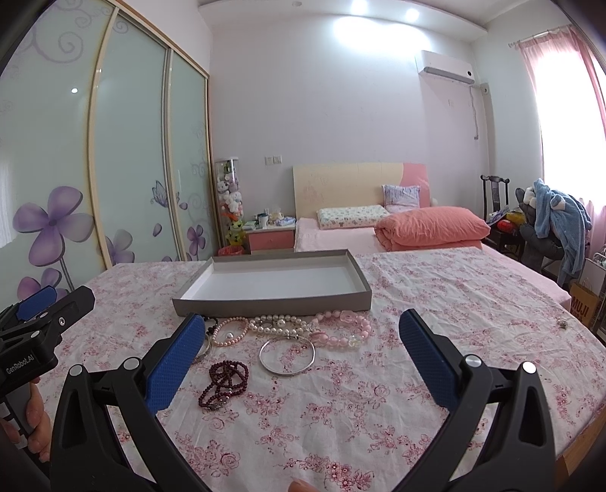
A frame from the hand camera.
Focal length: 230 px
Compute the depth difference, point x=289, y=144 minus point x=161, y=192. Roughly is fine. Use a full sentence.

The distance from the camera to point x=289, y=144 exceeds that to point x=161, y=192 by 0.8 m.

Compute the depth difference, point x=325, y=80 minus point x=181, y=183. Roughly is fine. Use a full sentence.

The distance from the camera to point x=325, y=80 exceeds that to point x=181, y=183 by 0.3 m.

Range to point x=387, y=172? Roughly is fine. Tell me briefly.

The picture puts point x=387, y=172 at a depth of 2.3 m.

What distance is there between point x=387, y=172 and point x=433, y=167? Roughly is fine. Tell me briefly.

The distance separating point x=387, y=172 and point x=433, y=167 is roughly 0.6 m.

